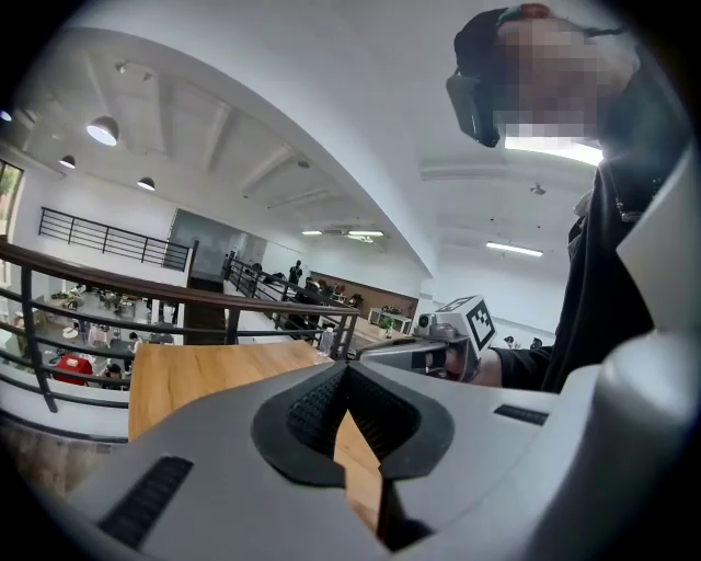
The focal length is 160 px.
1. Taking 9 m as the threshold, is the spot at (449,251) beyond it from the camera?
No.
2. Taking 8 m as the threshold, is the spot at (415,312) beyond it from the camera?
No.
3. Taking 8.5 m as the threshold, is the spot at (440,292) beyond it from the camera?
No.
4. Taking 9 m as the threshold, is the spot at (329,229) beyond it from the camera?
No.
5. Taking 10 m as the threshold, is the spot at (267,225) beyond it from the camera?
No.
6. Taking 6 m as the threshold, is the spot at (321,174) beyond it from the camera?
No.
